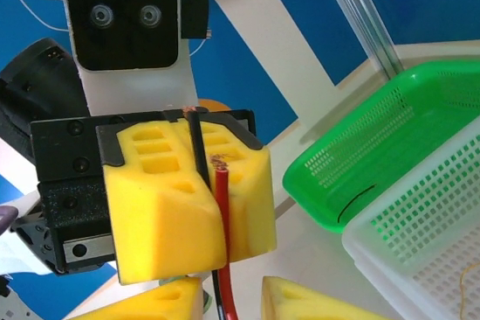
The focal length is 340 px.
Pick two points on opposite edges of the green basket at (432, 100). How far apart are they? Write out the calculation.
Actual span: about 37.2 cm
Edges: (303, 207), (479, 61)
Apparent span = sqrt((479 - 303)^2 + (207 - 61)^2) = 229 px
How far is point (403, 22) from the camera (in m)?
0.661
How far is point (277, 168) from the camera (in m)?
0.797
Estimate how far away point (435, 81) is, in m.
0.643
